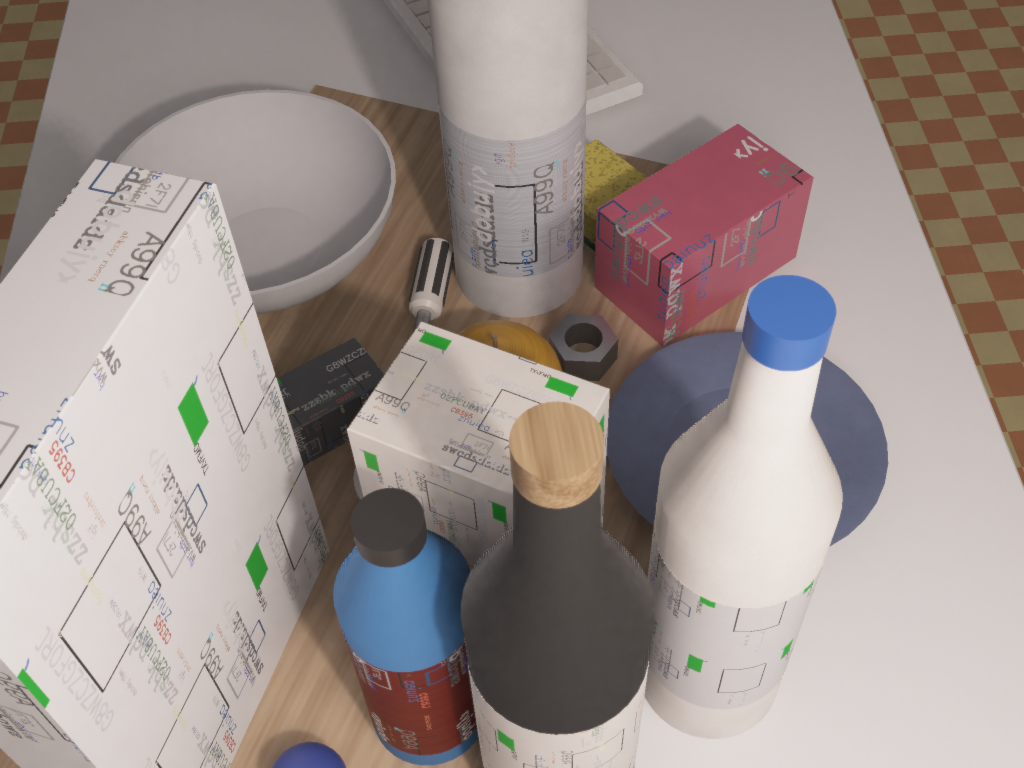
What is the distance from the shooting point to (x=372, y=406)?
21.31 inches

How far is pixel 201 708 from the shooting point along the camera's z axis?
57.2 centimetres

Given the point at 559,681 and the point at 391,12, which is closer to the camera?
the point at 559,681

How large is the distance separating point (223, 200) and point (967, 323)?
1113 millimetres

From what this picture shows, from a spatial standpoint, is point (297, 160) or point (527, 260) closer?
point (527, 260)

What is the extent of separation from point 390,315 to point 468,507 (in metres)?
0.297

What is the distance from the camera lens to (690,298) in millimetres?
767

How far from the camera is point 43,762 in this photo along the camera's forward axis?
1.664 ft

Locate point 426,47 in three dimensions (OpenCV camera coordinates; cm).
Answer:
(-6.9, -27.0, 96.4)

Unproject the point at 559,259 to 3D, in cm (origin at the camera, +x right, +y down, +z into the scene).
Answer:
(3.1, -8.0, 77.4)

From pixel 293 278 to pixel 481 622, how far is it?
0.433 metres

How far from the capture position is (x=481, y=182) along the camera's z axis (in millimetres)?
713

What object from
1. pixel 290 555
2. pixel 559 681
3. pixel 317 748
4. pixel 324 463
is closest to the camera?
pixel 559 681

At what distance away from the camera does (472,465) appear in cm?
52.0

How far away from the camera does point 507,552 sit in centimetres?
43.3

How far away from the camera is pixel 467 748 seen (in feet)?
2.051

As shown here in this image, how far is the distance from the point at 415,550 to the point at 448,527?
7.8 centimetres
